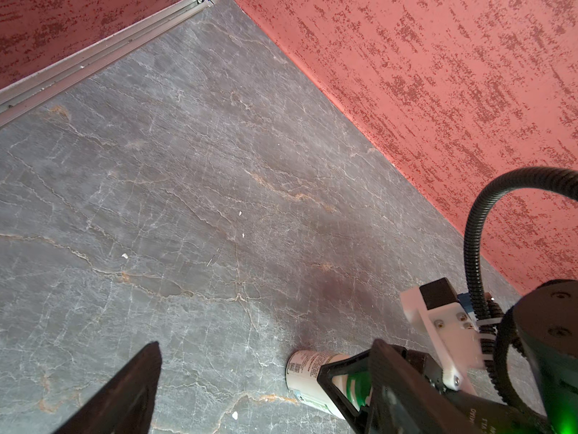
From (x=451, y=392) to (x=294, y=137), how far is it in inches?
14.87

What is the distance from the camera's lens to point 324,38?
1.663 ft

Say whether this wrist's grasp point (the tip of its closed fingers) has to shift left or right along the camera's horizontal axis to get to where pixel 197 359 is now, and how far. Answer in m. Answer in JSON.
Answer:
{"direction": "left", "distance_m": 0.085}

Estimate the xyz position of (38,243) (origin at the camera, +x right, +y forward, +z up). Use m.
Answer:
(-0.225, 0.196, -0.022)

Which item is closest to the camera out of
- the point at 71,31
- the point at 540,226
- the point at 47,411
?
the point at 47,411

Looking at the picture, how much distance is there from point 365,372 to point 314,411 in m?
0.127

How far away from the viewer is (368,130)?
61.5 cm

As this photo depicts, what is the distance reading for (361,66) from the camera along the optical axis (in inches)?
20.55

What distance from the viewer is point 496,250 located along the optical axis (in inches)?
29.45

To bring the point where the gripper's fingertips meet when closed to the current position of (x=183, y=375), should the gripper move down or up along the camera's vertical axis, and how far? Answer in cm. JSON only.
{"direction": "down", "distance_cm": 9.5}

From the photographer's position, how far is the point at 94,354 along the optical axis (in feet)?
0.645

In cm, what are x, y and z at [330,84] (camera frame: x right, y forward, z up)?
(9.1, 56.7, 28.3)

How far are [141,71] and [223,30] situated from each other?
0.201 meters

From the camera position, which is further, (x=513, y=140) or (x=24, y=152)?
(x=513, y=140)

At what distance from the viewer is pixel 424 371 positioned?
0.175m

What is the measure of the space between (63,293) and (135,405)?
0.195 metres

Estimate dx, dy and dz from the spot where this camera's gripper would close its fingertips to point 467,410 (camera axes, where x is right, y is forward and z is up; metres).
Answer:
(0.123, 0.074, -0.064)

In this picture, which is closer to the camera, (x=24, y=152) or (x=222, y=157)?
(x=24, y=152)

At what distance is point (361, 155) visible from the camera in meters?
0.558

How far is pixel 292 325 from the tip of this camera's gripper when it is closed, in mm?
241

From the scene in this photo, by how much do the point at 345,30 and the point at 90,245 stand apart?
1.785 feet

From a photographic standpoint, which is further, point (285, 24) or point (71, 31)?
point (285, 24)

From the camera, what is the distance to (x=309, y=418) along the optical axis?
29.4 centimetres

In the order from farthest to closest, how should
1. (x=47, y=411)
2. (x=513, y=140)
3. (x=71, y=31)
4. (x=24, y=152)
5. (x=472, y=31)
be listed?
(x=513, y=140) > (x=472, y=31) > (x=71, y=31) > (x=24, y=152) > (x=47, y=411)

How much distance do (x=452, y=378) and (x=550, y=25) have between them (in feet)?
1.673

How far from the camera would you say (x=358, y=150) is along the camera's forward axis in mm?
558

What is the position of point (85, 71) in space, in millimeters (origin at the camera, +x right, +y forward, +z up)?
(-249, 271, 166)
